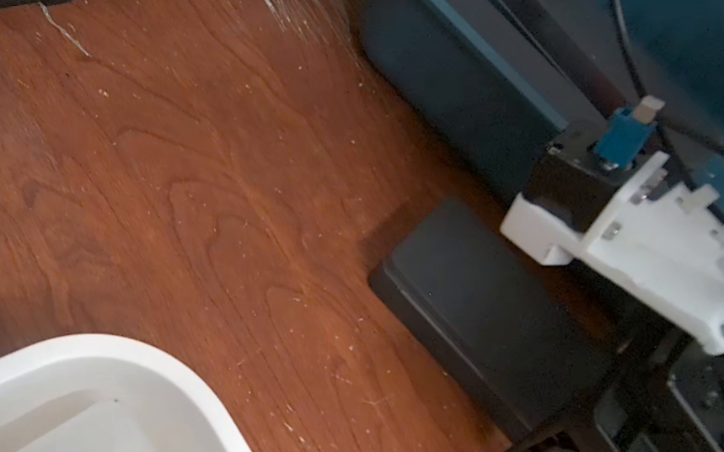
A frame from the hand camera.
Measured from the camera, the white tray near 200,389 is 18.3 cm away.
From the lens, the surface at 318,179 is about 34.5 cm away.
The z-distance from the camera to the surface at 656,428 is 24.7 cm.
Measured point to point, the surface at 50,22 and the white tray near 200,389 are 24.1 cm apart.
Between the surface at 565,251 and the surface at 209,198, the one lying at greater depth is the surface at 209,198.
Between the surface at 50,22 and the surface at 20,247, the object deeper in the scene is the surface at 50,22.
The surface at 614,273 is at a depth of 24.1 cm.
